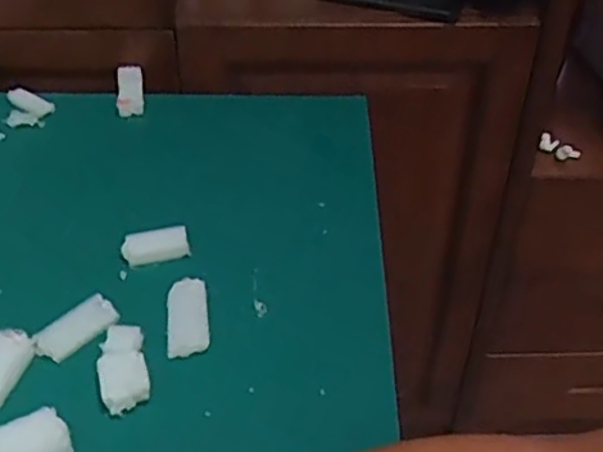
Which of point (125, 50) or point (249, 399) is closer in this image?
point (249, 399)

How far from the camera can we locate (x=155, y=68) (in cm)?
80.5

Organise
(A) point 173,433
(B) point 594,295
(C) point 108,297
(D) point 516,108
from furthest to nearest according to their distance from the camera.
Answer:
(B) point 594,295
(D) point 516,108
(C) point 108,297
(A) point 173,433

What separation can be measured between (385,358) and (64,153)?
0.370m

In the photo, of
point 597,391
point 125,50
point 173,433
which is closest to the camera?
point 173,433

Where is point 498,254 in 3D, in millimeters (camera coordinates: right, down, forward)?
(271, 40, 1032)

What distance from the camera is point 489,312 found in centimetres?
110.0

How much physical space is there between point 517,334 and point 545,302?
7.3 centimetres

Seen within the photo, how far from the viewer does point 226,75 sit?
2.770 feet

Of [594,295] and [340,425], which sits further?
[594,295]

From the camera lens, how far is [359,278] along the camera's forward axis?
0.588 meters

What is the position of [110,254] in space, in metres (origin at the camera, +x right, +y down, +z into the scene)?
(-0.151, 0.023, 0.593)

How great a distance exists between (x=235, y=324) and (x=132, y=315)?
74 mm

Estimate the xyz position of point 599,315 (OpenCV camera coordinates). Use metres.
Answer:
(0.434, 0.130, 1.090)

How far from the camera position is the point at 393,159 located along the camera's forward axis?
93.6cm

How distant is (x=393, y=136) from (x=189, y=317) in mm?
456

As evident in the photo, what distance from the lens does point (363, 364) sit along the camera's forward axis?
0.517 metres

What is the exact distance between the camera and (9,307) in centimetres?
55.6

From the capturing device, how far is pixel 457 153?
921 mm

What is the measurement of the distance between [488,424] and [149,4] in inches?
34.67

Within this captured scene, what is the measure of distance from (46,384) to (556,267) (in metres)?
0.758

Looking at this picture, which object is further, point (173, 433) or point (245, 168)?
point (245, 168)

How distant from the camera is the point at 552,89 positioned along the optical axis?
1168mm
